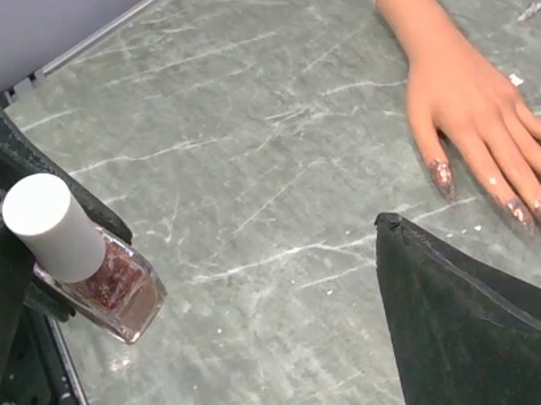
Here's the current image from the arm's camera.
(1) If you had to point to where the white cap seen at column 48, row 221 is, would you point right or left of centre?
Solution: Left
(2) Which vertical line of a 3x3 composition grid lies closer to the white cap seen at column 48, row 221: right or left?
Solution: Left
